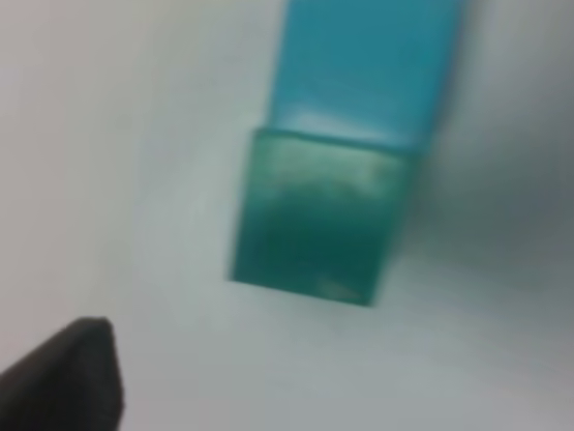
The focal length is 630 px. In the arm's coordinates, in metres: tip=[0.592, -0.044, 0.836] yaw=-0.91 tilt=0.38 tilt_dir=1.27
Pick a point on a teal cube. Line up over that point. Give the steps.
Teal cube: pixel (315, 219)
Going straight down, the gripper lands at: (370, 290)
Error right in the picture: about -0.014 m
Error up in the picture: about 0.018 m
Picture right, in the arm's axes = (cos(yaw), sin(yaw)) = (cos(-0.91), sin(-0.91)) = (0.614, -0.790)
Picture up, in the arm's axes = (-sin(yaw), cos(yaw)) = (0.790, 0.614)
Move = error right * picture right + error up * picture up = -0.014 * (0.614, -0.790) + 0.018 * (0.790, 0.614) = (0.006, 0.022) m
Goal = tip + move = (0.592, -0.044) + (0.006, 0.022) = (0.598, -0.022) m
Distance to move = sqrt(0.006^2 + 0.022^2) = 0.023 m
Lined up to begin with (within 0.02 m)? 0.023 >= 0.02, so no
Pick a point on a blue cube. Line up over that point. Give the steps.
Blue cube: pixel (368, 44)
Going straight down, the gripper lands at: (370, 290)
Error right in the picture: about -0.001 m
Error up in the picture: about 0.060 m
Picture right, in the arm's axes = (cos(yaw), sin(yaw)) = (cos(-0.91), sin(-0.91)) = (0.614, -0.790)
Picture up, in the arm's axes = (-sin(yaw), cos(yaw)) = (0.790, 0.614)
Move = error right * picture right + error up * picture up = -0.001 * (0.614, -0.790) + 0.060 * (0.790, 0.614) = (0.047, 0.038) m
Goal = tip + move = (0.592, -0.044) + (0.047, 0.038) = (0.639, -0.006) m
Distance to move = sqrt(0.047^2 + 0.038^2) = 0.060 m
Lined up to begin with (within 0.02 m)? 0.060 >= 0.02, so no
